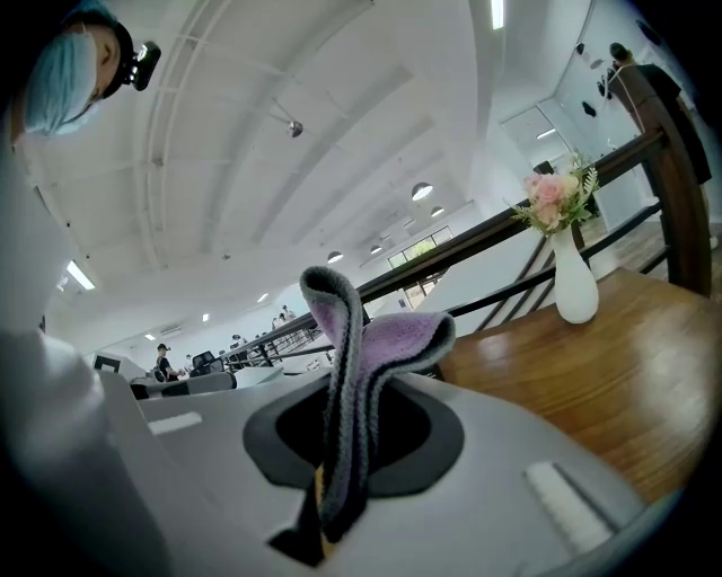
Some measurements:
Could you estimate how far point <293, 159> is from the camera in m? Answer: 3.00 meters.
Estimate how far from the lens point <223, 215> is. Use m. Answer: 3.28 meters.
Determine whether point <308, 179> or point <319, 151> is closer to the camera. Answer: Point <319, 151>.
